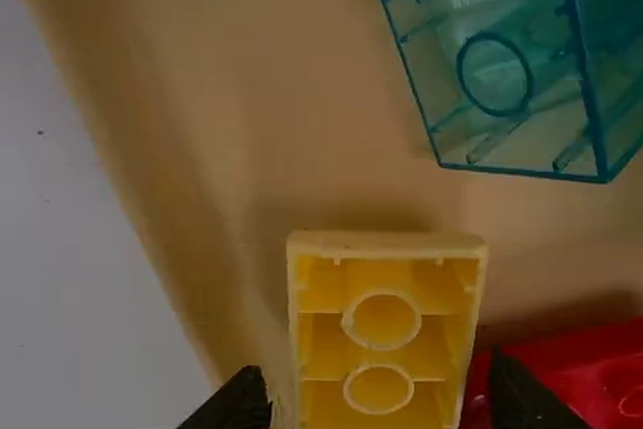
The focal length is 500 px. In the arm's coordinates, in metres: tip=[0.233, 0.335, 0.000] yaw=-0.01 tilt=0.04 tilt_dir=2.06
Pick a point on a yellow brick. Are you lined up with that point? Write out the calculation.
Yellow brick: pixel (383, 405)
Going straight down, the gripper lands at: (379, 387)
Offset right in the picture ≈ 0.001 m
Offset up in the picture ≈ -0.001 m
Picture right, in the arm's axes = (cos(yaw), sin(yaw)) = (cos(-0.01), sin(-0.01)) = (1.000, -0.010)
Picture up, in the arm's axes = (-sin(yaw), cos(yaw)) = (0.010, 1.000)
Move = offset right · picture right + offset up · picture up = 0.001 · (1.000, -0.010) + (-0.001) · (0.010, 1.000) = (0.001, -0.001) m
Goal = tip + move = (0.233, 0.335) + (0.001, -0.001) = (0.234, 0.334) m
Distance to move = √(0.001² + (-0.001)²) = 0.001 m
Lined up (within 0.02 m)? 0.001 < 0.02, so yes
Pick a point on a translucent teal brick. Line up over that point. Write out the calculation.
Translucent teal brick: pixel (504, 77)
Going straight down, the gripper lands at: (379, 387)
Offset right in the picture ≈ 0.018 m
Offset up in the picture ≈ 0.058 m
Picture right, in the arm's axes = (cos(yaw), sin(yaw)) = (cos(-0.01), sin(-0.01)) = (1.000, -0.010)
Picture up, in the arm's axes = (-sin(yaw), cos(yaw)) = (0.010, 1.000)
Move = offset right · picture right + offset up · picture up = 0.018 · (1.000, -0.010) + 0.058 · (0.010, 1.000) = (0.019, 0.058) m
Goal = tip + move = (0.233, 0.335) + (0.019, 0.058) = (0.252, 0.393) m
Distance to move = √(0.019² + 0.058²) = 0.061 m
Already lined up (within 0.02 m)? 0.061 ≥ 0.02, so no
